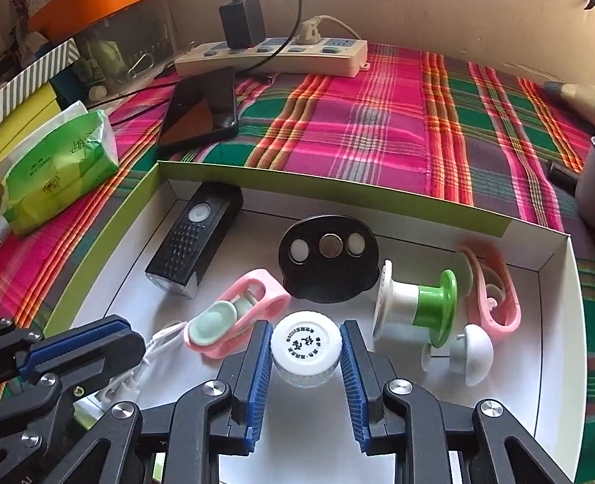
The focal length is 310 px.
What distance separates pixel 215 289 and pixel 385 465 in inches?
4.63

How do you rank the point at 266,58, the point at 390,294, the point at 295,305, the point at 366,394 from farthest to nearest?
the point at 266,58 → the point at 295,305 → the point at 390,294 → the point at 366,394

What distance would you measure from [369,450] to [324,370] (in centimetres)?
3.9

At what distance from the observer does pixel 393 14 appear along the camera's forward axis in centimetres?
34.1

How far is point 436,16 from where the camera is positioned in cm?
31.6

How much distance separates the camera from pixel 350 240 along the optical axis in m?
0.139

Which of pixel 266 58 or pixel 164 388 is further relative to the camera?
pixel 266 58

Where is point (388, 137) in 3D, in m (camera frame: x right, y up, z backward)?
(0.069, 0.080, -0.215)

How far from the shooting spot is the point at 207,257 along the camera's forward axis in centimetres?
15.2

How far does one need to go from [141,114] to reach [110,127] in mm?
81

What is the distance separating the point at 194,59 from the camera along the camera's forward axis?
1.114 feet

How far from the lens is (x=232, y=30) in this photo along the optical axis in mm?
309

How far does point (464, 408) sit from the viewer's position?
68 millimetres

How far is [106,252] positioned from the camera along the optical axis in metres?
0.147

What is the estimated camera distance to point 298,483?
95 millimetres

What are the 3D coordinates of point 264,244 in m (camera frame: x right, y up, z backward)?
(-0.018, -0.002, -0.166)

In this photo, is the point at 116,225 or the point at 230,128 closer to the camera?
the point at 116,225

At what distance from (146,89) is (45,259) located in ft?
0.965

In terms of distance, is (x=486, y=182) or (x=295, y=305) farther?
(x=486, y=182)

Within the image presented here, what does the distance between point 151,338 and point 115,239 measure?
60 millimetres

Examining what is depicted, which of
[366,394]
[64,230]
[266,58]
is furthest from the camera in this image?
[266,58]

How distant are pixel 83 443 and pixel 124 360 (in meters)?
0.064

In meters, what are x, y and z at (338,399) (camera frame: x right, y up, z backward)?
(0.017, -0.066, -0.116)
